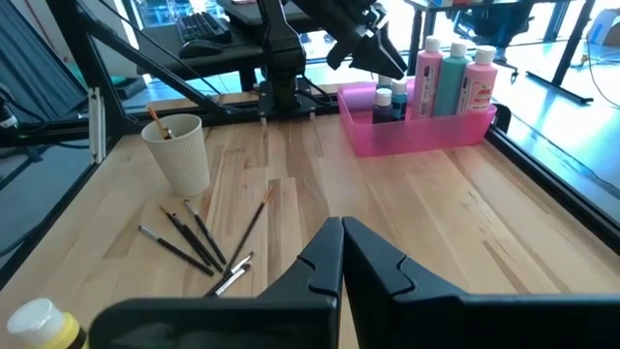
* **deeper of the spot at [372, 218] and the spot at [223, 85]:** spot at [223, 85]
* **range the spot at [282, 50] to the spot at [149, 294] (mm):** 471
* **the spot at [400, 119] depth (mm):** 591
* **camera-to-spot at [149, 294] distance (mm):** 352
